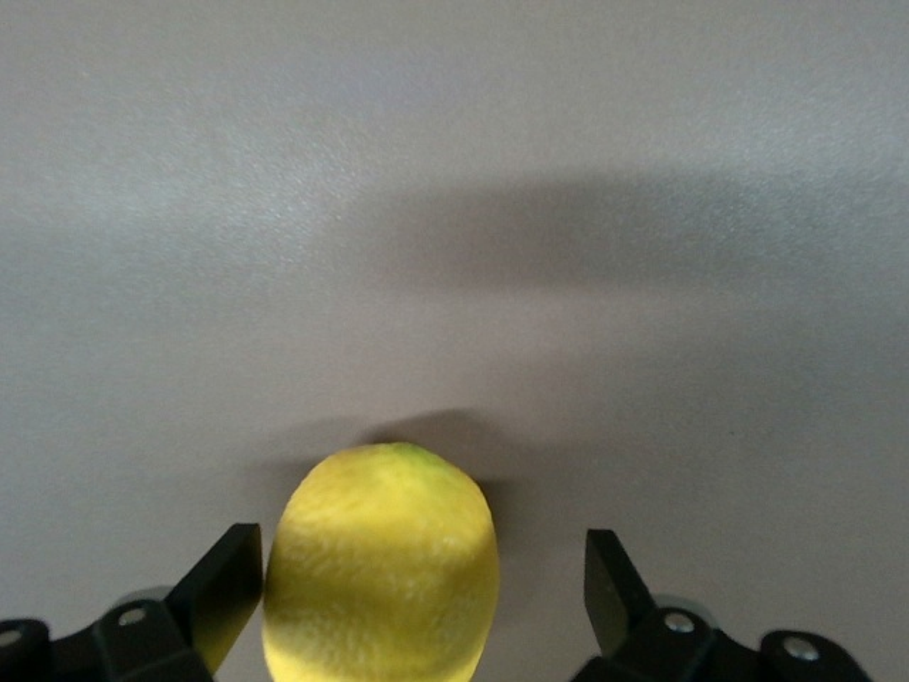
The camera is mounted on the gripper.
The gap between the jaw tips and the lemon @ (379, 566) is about 4 cm.
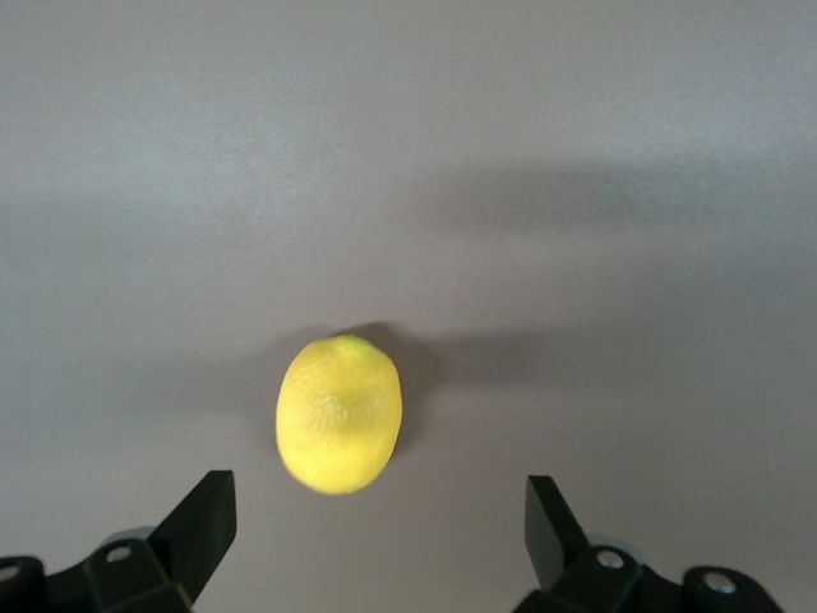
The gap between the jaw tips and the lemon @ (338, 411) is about 7 cm.
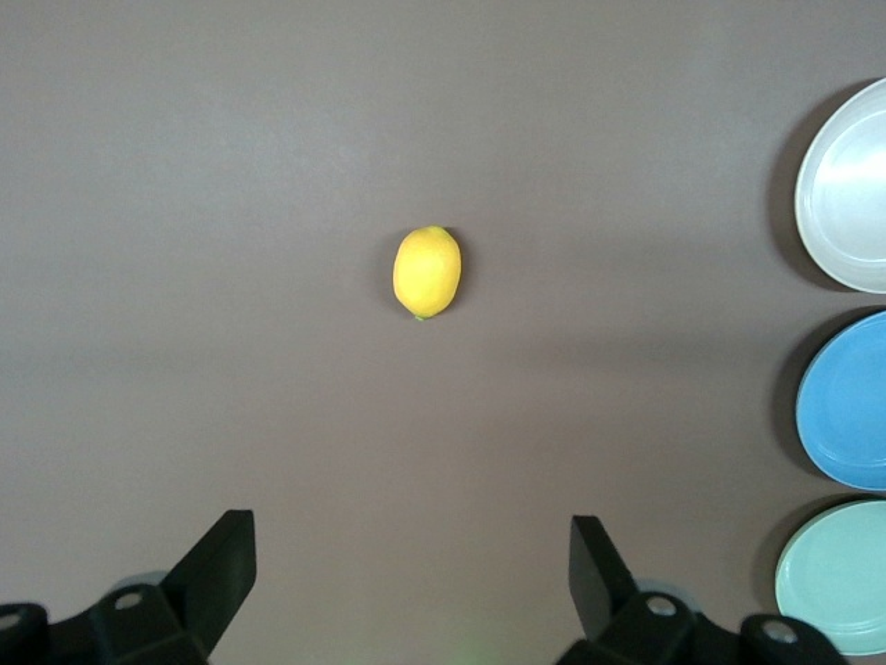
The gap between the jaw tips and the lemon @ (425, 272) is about 34 cm.
